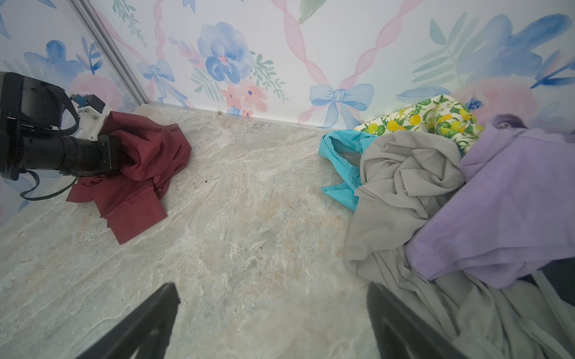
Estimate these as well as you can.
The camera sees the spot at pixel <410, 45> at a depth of 36 centimeters.
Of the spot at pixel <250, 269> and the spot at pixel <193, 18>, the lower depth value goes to the spot at pixel <250, 269>.
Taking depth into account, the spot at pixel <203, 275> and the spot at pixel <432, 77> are 54 centimeters apart.
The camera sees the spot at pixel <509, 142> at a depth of 24 centimeters.
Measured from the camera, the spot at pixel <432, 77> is 38 centimeters away.
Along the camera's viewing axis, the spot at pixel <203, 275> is 34 centimeters out.
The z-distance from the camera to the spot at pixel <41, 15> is 49 centimeters.
